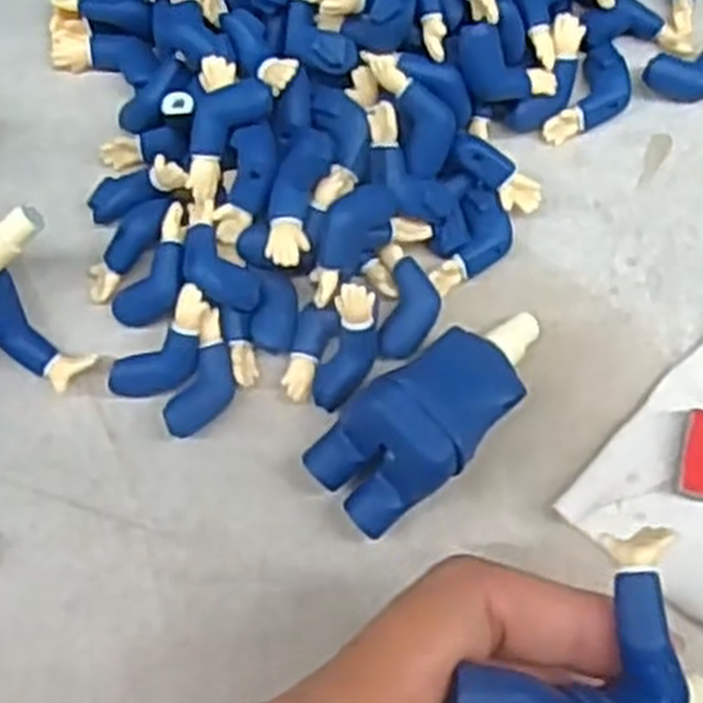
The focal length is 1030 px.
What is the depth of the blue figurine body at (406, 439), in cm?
21.4
